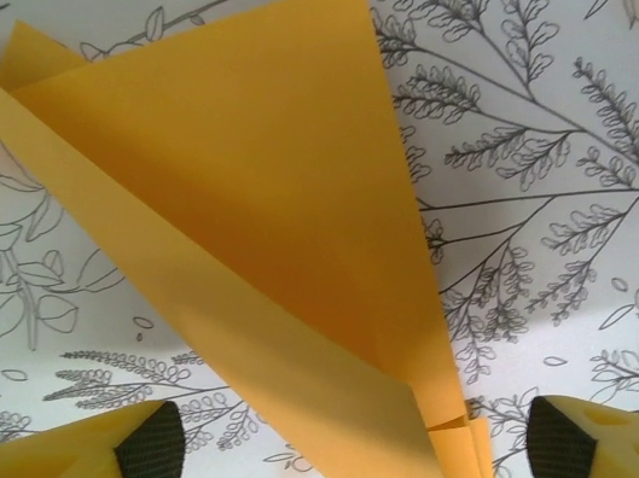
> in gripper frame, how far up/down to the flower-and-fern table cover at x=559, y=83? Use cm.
up: 6.0 cm
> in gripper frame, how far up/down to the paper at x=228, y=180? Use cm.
up: 4.4 cm
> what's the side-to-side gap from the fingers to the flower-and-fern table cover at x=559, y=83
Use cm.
right: 4.2 cm
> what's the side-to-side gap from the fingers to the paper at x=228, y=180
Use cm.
left: 2.4 cm
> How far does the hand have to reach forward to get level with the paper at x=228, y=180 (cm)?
roughly 1.8 cm
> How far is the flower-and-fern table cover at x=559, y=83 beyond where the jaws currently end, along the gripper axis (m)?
roughly 0.030 m
